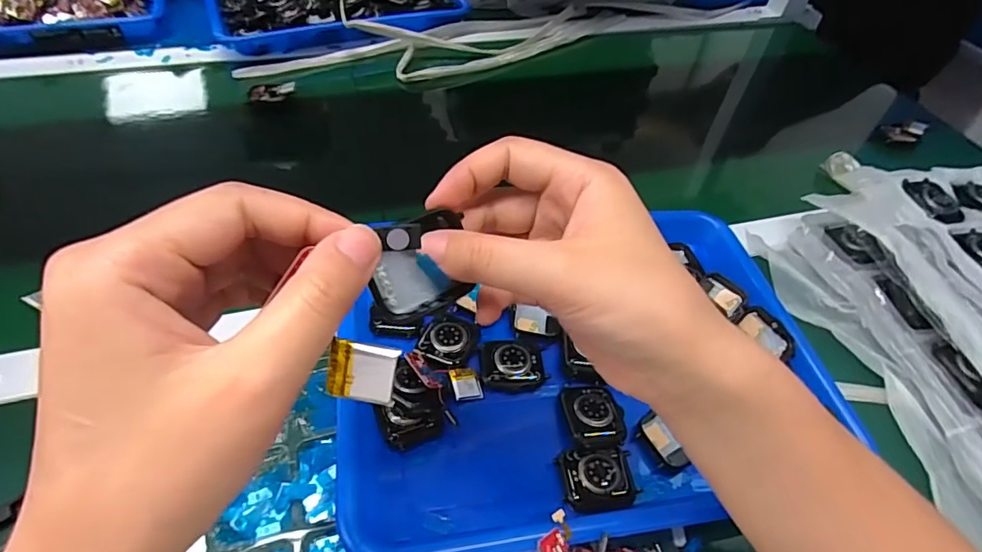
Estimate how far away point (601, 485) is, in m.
0.30
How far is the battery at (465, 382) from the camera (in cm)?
33.4
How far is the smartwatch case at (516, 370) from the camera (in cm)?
34.4
